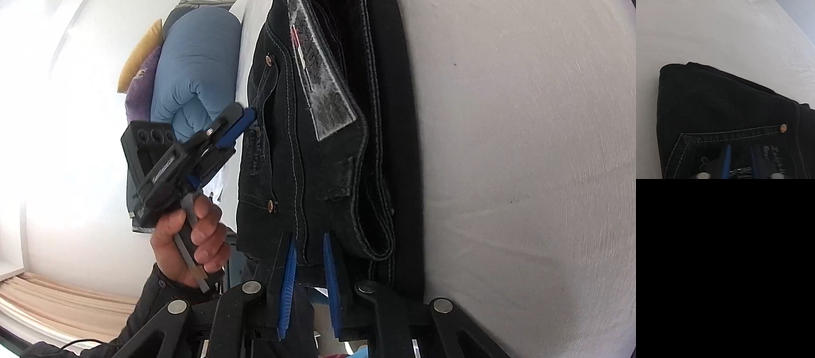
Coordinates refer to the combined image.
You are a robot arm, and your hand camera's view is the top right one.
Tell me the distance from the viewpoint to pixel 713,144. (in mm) 123 mm.
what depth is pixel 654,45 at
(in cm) 19.6 cm.
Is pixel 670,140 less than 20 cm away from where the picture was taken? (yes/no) Yes.
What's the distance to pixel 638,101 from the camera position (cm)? 14.5 cm.
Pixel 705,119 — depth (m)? 0.132 m.
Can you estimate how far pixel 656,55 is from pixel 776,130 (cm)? 18.1 cm.
